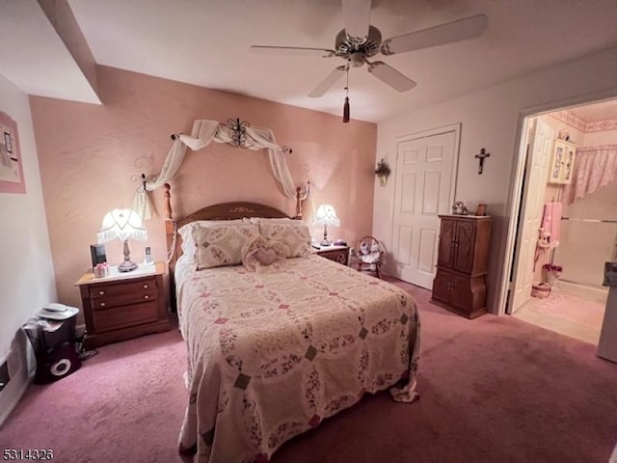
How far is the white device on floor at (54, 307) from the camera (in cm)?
217.0
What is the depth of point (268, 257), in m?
2.482
